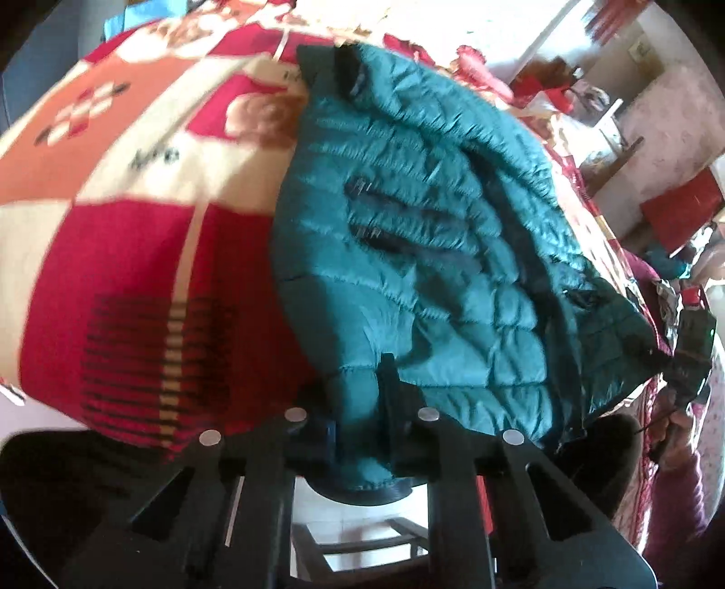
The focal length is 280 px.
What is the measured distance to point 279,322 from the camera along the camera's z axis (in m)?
0.16

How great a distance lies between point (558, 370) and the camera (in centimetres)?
18.4

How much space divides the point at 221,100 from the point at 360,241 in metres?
0.25

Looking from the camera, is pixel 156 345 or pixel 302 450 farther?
pixel 156 345

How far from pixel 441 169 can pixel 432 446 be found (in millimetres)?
256

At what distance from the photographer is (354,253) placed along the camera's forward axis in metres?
0.16

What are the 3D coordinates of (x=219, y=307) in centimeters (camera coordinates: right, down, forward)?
(-8.3, 0.7, 15.3)

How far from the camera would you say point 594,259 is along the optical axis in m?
0.48

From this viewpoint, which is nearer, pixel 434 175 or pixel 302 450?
pixel 302 450

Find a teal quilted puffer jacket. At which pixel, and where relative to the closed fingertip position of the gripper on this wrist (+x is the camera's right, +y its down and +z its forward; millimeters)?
[431, 236], offset (56, -80, 74)

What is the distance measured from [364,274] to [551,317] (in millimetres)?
190

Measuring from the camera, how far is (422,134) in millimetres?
271

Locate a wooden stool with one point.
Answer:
[363,544]

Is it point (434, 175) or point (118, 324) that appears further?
point (434, 175)

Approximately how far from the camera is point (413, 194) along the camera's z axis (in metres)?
0.22

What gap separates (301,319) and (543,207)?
1.389ft

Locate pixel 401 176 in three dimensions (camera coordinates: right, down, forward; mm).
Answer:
(37, -103, 224)

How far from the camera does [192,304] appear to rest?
0.15m

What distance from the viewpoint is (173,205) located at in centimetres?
16.3
